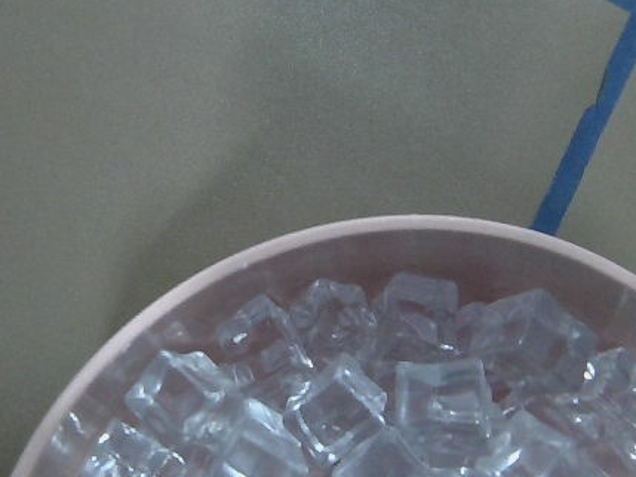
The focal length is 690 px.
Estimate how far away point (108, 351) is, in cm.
15.2
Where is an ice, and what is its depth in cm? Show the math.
Pixel: (335, 412)
Endpoints: (300, 439), (372, 382)
Span in the image = √((372 - 300)² + (439 - 382)²) = 92 px
Actual span ≈ 2.7 cm
Distance from the camera = focal length · actual span / span in the image = 690 · 2.7 / 92 = 20.3 cm
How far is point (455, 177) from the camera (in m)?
0.259
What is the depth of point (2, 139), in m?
0.248
